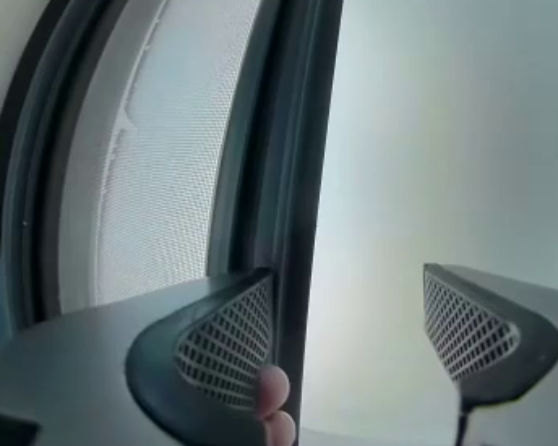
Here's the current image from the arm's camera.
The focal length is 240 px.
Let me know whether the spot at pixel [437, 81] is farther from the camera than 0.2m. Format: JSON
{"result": false}

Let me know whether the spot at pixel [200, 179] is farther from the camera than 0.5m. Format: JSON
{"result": false}

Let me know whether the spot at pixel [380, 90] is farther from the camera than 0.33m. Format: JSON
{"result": false}

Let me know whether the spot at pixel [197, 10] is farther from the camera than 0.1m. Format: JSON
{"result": true}

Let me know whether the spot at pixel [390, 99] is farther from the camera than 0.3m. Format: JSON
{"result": false}

